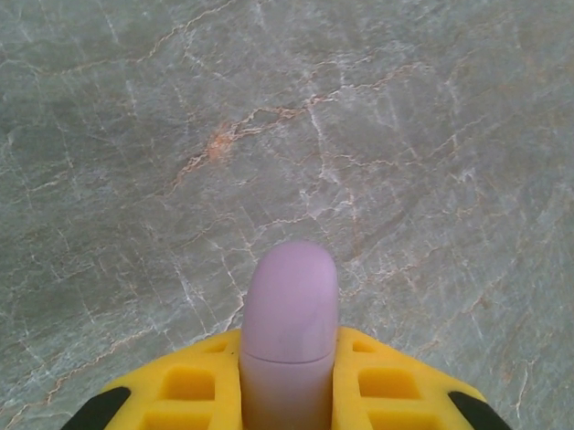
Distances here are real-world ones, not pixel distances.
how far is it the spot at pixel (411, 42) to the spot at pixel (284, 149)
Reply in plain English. About 0.150 meters apart.
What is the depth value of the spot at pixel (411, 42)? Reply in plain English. Around 0.264 meters.
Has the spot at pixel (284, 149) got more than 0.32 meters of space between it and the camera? nope
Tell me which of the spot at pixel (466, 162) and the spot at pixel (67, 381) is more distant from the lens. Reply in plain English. The spot at pixel (466, 162), I'd say.
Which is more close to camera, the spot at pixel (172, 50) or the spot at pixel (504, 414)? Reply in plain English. The spot at pixel (172, 50) is in front.
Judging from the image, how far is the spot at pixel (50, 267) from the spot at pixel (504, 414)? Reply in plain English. Around 0.325 meters, point to point.
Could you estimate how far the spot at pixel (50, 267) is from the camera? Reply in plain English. Approximately 0.130 meters.
